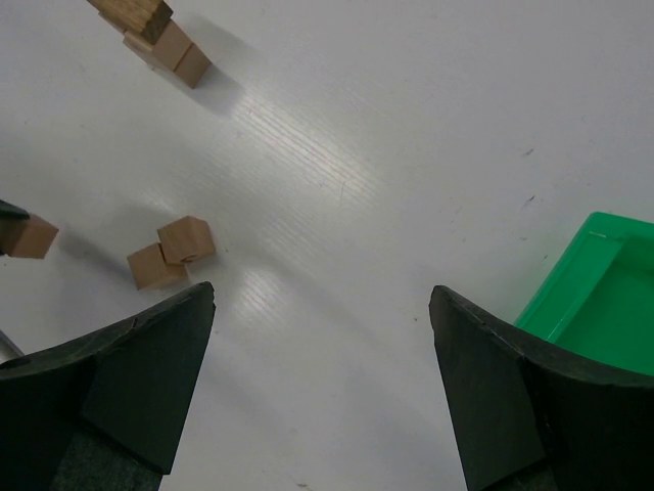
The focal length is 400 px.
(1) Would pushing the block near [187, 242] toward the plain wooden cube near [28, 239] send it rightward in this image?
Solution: No.
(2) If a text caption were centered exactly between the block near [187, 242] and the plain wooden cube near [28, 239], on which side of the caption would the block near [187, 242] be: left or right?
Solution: Right.
